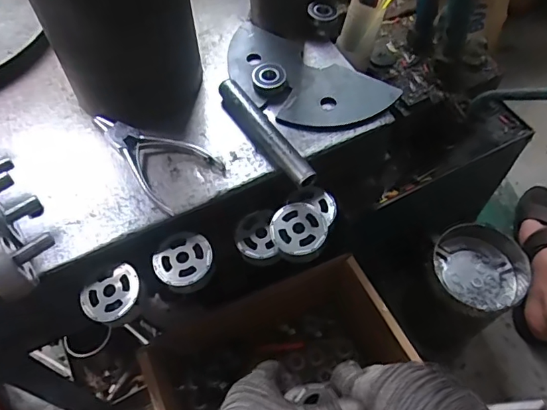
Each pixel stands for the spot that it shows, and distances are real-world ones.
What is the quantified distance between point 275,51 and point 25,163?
0.279m

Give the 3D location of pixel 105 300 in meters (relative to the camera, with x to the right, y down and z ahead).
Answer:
(-0.144, 0.082, 0.424)

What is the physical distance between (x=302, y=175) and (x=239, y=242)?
0.093 metres

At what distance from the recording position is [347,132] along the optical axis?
1.584ft

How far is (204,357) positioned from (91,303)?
397 millimetres

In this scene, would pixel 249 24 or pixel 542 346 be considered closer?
pixel 249 24

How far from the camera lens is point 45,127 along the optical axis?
0.494 m

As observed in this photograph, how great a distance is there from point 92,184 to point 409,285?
0.547m

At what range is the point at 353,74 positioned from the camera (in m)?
0.514

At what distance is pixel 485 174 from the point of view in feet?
2.843

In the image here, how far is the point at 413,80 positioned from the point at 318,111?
20.8 centimetres

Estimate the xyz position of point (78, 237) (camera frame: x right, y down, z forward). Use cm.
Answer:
(-16.8, 2.8, 42.8)

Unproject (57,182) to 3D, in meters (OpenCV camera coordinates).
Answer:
(-0.201, -0.021, 0.462)

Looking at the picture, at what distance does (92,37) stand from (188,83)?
10.7 centimetres

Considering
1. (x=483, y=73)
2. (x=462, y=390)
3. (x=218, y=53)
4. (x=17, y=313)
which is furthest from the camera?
(x=483, y=73)

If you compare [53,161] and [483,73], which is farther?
[483,73]

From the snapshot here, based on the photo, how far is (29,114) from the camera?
0.503 meters

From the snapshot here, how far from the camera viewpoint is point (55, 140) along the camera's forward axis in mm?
487

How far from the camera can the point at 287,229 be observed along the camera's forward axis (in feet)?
1.498

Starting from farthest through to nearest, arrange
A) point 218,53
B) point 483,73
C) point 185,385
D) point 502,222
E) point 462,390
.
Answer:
point 502,222 > point 185,385 > point 483,73 > point 218,53 > point 462,390

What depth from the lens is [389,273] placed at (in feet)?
2.629

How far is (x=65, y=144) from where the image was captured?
48.5 centimetres
